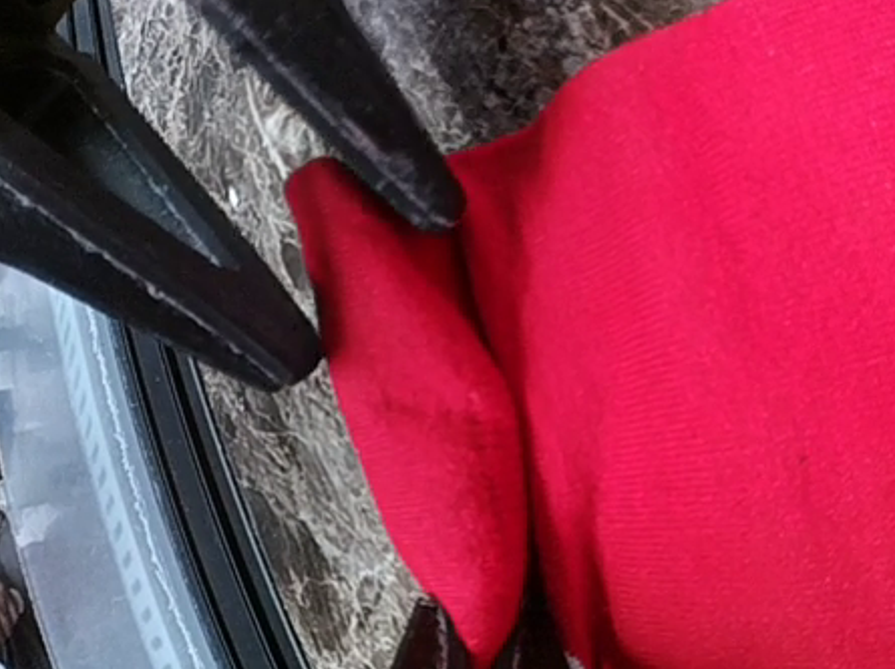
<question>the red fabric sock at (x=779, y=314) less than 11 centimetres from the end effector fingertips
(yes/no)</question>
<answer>Yes.</answer>
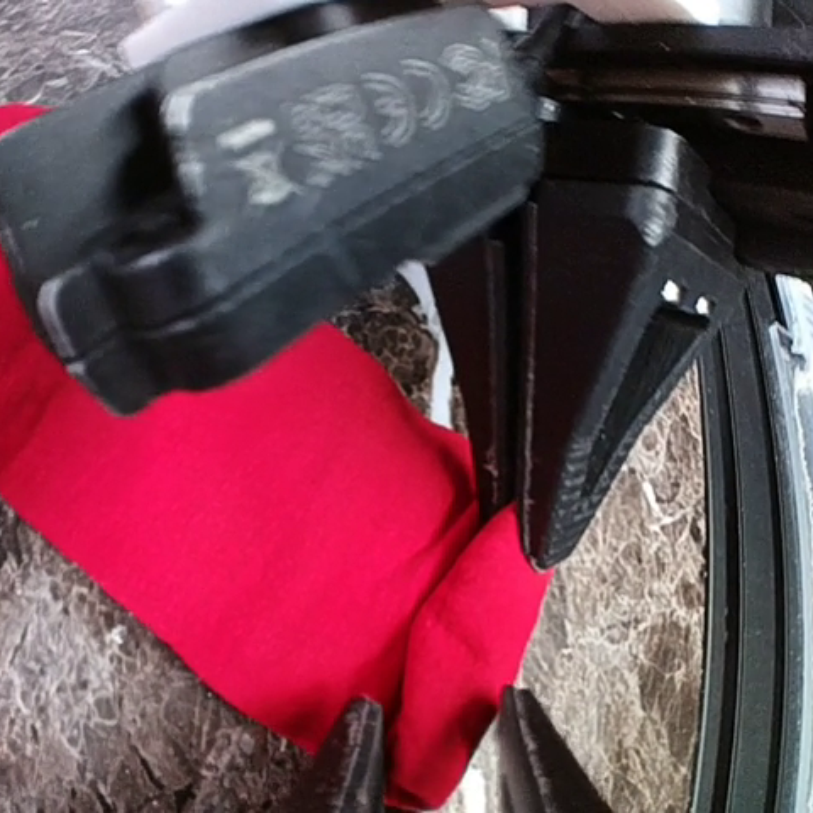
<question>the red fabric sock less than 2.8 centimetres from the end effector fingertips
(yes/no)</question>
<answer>No.</answer>
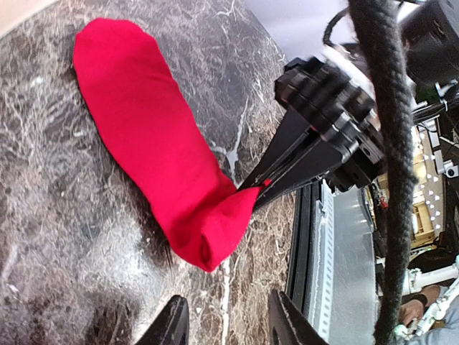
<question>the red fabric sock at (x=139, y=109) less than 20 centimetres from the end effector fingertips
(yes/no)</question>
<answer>Yes.</answer>
